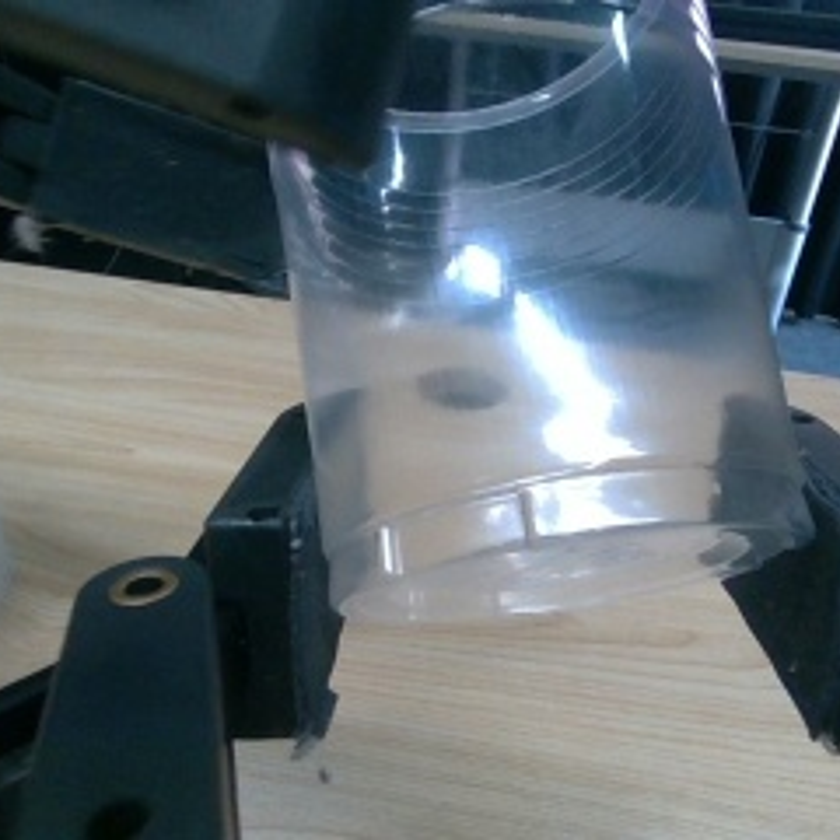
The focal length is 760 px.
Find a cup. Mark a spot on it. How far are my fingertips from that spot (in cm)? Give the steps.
Where the fingertips would meet: at (524, 463), depth ≈ 11.2 cm
Cup: at (547, 404), depth ≈ 7.0 cm
Ahead = object depth − fingertip depth = 7.0 − 11.2 = -4.2 cm
Right of the fingertips ≈ -0.1 cm
Down from the fingertips ≈ -0.8 cm
Straight-line distance = √(ahead² + right² + down²) = √((-4.2)² + (-0.1)² + (-0.8)²) = 4.3 cm
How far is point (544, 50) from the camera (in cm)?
7.2
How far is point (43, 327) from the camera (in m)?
0.448
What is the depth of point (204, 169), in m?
0.130
